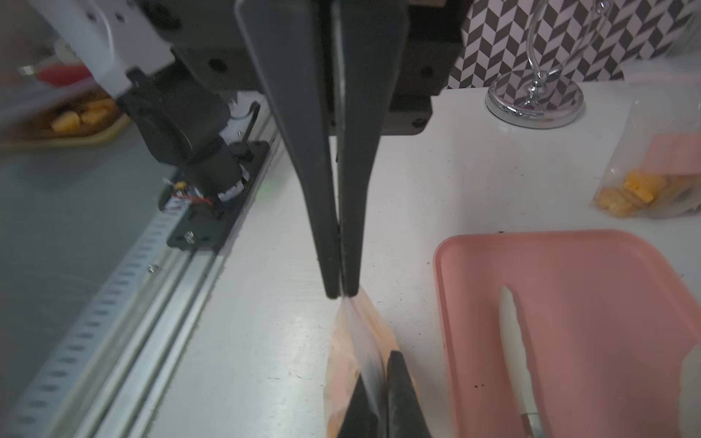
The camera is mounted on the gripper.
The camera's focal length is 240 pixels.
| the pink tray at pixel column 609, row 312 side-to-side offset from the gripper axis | right 25 cm |
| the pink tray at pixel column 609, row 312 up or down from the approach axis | down |
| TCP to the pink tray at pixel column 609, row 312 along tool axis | 13 cm |
